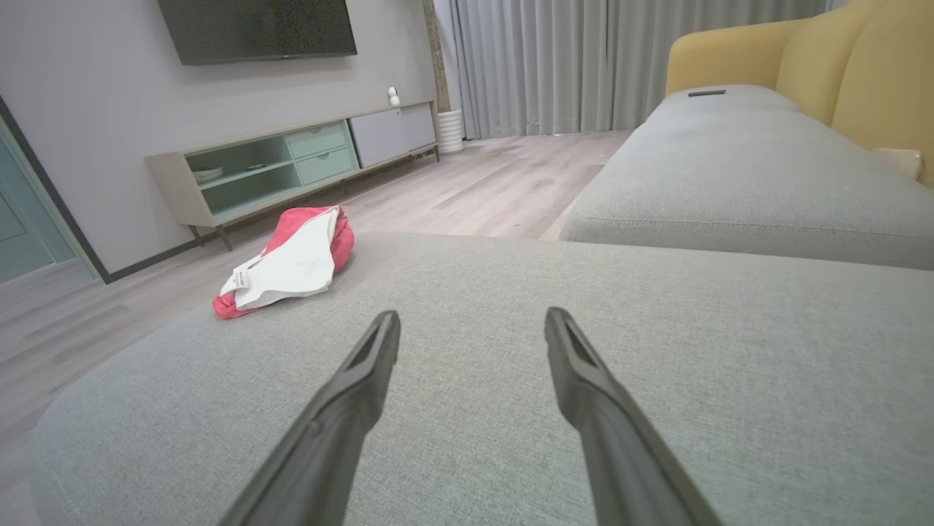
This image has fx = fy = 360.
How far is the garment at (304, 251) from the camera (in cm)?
43.3
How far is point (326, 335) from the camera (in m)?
0.330
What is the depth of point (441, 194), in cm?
221.5
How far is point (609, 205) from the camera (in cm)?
62.3
